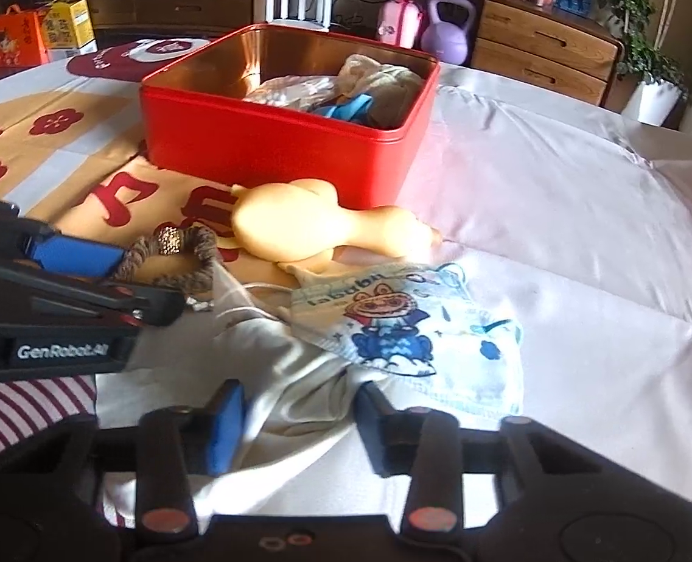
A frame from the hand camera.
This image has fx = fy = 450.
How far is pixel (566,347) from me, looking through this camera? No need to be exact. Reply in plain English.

Somewhere near 0.22 m.

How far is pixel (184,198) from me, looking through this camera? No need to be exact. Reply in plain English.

Somewhere near 0.27 m.

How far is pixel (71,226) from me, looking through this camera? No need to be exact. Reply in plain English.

Somewhere near 0.24 m.

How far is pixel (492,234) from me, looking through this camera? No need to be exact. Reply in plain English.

Somewhere near 0.29 m.

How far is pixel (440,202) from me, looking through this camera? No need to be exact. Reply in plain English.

Somewhere near 0.30 m.

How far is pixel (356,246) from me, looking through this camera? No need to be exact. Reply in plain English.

Somewhere near 0.24 m.

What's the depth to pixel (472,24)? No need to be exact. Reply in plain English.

Roughly 1.37 m.

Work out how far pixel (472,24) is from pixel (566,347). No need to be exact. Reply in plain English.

Somewhere around 1.51 m.

